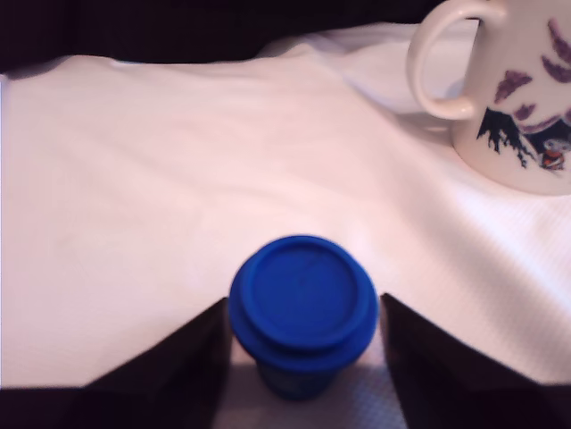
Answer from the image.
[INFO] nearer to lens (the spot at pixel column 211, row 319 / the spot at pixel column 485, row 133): The spot at pixel column 211, row 319.
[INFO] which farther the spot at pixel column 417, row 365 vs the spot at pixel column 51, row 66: The spot at pixel column 51, row 66.
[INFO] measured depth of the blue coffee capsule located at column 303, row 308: 93 mm.
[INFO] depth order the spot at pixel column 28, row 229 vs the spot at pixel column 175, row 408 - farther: The spot at pixel column 28, row 229.
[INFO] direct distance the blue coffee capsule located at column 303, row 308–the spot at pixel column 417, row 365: 32 mm.
